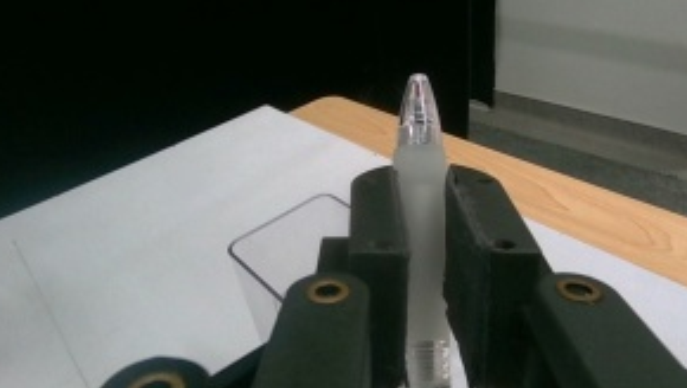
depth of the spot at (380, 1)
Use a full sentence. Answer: Looking through the camera, the spot at (380, 1) is about 136.8 centimetres away.
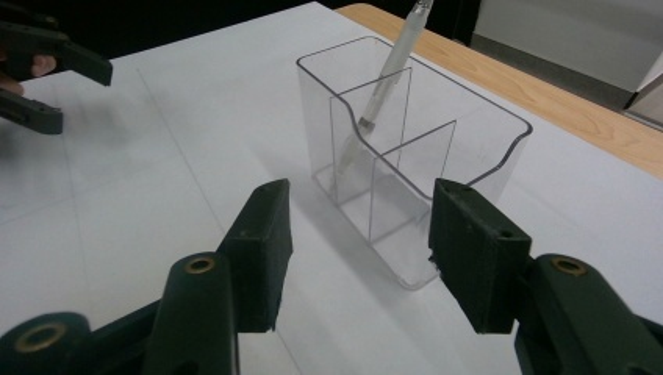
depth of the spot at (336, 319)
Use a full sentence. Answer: Looking through the camera, the spot at (336, 319) is about 20.1 centimetres away.
